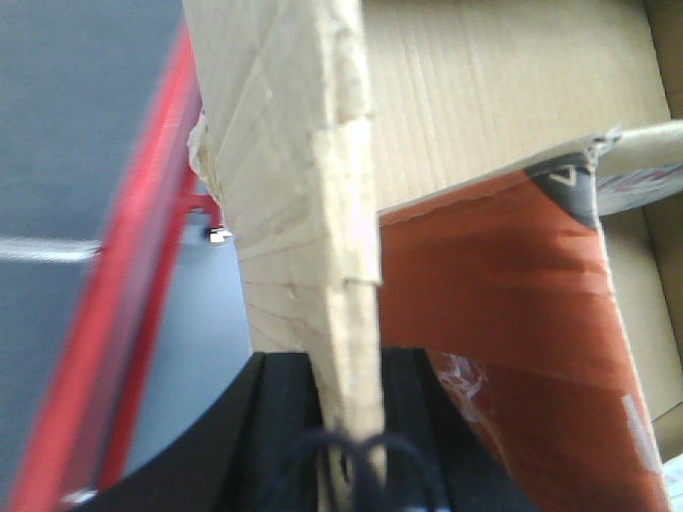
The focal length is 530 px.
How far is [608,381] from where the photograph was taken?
0.130 m

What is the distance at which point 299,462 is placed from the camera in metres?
0.076

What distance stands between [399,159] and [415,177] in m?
0.013

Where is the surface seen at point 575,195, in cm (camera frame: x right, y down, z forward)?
(5.6, -0.9, 12.1)

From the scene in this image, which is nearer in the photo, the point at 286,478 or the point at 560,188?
the point at 286,478

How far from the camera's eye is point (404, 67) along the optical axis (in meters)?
0.296

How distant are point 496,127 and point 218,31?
21.4cm

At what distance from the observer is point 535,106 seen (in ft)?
1.062

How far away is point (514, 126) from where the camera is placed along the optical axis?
0.316m

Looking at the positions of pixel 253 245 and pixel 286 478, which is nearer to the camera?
pixel 286 478

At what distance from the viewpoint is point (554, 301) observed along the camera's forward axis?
13.5 cm

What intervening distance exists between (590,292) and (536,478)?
0.270 feet

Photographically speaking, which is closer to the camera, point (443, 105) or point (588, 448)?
point (588, 448)

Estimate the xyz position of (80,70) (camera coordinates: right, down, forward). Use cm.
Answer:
(-32.7, -21.3, 69.7)

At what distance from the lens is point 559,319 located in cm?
13.6

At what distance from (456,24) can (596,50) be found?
0.335 ft

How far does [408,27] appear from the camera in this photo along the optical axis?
0.983 ft

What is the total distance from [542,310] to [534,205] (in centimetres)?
3.1

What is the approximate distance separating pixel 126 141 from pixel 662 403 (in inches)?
23.42

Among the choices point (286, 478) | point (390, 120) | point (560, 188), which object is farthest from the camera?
point (390, 120)

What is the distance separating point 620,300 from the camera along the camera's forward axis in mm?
325

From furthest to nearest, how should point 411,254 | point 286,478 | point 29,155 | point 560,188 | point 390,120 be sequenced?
point 29,155, point 390,120, point 411,254, point 560,188, point 286,478

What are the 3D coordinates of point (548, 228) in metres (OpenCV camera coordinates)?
(0.052, -0.001, 0.128)
